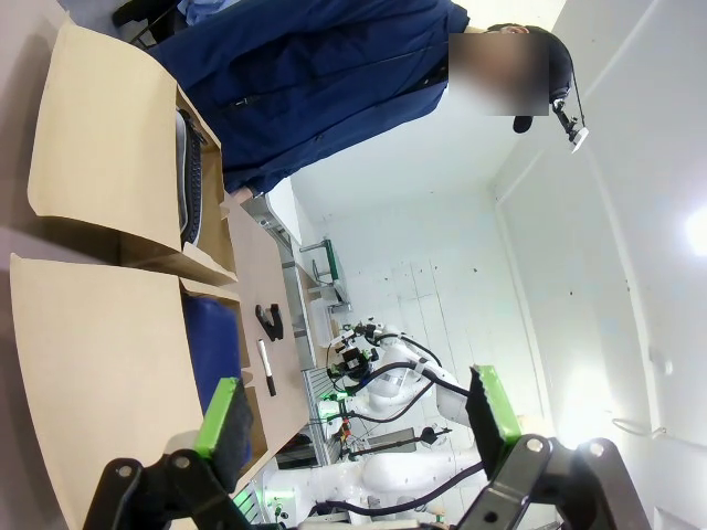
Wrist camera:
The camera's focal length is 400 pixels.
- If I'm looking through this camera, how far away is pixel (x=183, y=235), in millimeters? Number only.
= 414
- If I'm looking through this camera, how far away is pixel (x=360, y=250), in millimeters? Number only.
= 3771
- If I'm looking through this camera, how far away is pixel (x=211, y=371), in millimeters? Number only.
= 410
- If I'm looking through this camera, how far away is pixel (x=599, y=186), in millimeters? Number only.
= 2054
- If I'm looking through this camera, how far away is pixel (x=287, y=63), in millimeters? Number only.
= 626
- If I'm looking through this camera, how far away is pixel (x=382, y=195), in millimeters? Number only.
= 3701
